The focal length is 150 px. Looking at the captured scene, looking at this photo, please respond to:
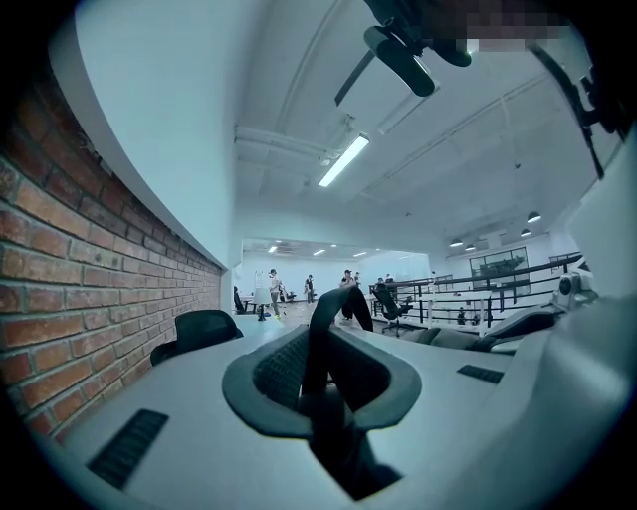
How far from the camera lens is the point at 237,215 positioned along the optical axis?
265.3 cm

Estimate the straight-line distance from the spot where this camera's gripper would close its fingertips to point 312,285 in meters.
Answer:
4.414

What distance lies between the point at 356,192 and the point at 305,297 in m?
3.295

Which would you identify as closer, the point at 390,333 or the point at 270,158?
the point at 270,158

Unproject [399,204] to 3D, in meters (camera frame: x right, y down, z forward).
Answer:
(2.344, -1.426, 3.961)

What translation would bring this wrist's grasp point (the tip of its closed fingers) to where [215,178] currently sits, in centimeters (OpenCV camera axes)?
(-85.5, -67.3, 92.1)

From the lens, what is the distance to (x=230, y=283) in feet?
7.767

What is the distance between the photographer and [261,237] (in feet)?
9.281

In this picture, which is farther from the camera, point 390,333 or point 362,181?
point 362,181

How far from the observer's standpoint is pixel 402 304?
2910 mm

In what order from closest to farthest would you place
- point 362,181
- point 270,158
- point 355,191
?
point 270,158 < point 362,181 < point 355,191

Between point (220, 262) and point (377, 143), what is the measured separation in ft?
9.469

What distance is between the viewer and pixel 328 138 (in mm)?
1950

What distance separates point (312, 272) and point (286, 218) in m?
1.987

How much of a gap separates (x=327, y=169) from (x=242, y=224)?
1.833m

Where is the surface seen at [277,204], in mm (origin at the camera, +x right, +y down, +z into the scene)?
(-874, -1046, 3066)

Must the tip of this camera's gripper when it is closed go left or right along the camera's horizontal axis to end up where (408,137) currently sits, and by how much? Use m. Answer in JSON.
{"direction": "right", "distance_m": 1.431}

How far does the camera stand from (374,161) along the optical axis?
2464mm

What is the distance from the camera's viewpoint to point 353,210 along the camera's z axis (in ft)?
13.031

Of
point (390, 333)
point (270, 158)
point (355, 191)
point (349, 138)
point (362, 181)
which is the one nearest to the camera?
point (349, 138)

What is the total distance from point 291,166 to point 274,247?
8.929ft

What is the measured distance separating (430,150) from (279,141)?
256.1 cm

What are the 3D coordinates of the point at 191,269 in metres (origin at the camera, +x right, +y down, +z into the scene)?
(-1.015, 0.124, 1.003)

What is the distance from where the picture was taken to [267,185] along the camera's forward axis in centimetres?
283.2

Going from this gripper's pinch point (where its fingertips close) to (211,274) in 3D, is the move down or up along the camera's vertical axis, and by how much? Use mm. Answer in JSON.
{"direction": "down", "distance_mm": 203}

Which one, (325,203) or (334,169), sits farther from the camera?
(325,203)

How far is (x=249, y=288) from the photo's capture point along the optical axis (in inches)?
175.55
